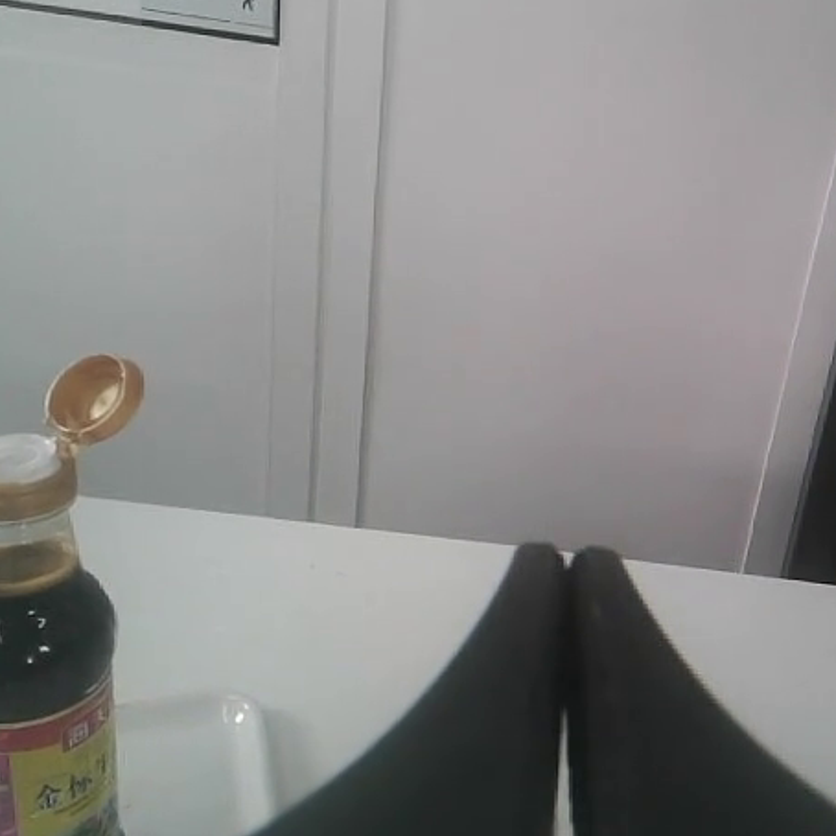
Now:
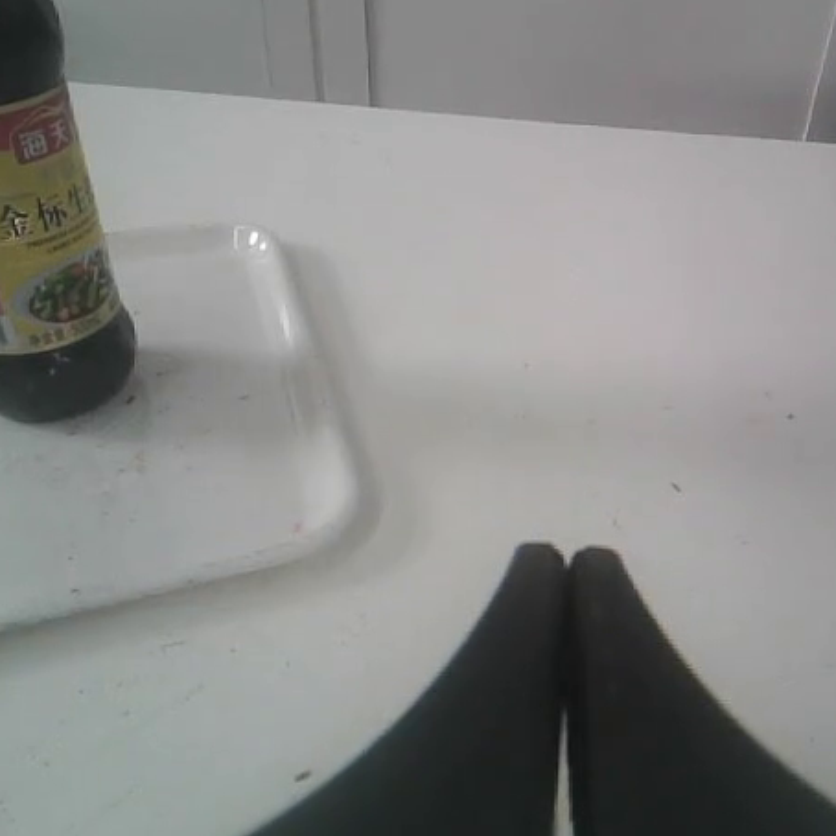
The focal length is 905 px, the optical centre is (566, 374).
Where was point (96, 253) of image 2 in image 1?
[109, 801]
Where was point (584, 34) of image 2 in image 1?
[555, 414]
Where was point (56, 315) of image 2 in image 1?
out of view
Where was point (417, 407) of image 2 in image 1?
out of view
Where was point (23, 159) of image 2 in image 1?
[67, 747]
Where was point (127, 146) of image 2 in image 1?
[136, 582]
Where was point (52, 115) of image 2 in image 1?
[97, 705]
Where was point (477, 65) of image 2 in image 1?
[459, 434]
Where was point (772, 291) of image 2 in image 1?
hidden
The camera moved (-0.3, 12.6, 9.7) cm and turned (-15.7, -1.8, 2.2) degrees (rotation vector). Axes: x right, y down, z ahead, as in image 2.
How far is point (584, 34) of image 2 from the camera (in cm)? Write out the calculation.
Match in image 1: (555, 414)
Lens distortion: small
Corrected for the turn = (555, 414) rotated by (15.7, 1.8, -2.2) degrees = (580, 162)
Disparity in y = 162 - 34 = 128 px
Pixels from centre = 162 - 374 = -212 px
Depth = (focal length * move down - pixels from centre * move ahead) / disparity = (905 * 12.6 - (-212) * 9.7) / 128 = (11403 - (-2056.4)) / 128 = 13459.4 / 128 = 105.2 cm
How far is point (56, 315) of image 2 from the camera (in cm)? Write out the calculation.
Match in image 1: out of view, so can't triangulate
Depth by eye: about 34.8 cm
